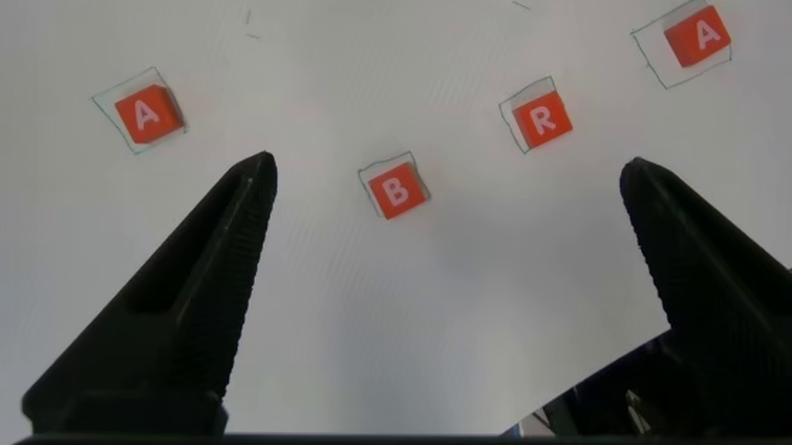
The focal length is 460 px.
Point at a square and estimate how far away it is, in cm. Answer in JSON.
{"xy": [167, 124], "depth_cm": 30.3}
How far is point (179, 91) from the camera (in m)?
0.32
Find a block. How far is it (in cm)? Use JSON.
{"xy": [697, 37], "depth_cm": 30.7}
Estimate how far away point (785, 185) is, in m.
0.33
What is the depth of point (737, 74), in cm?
32.4
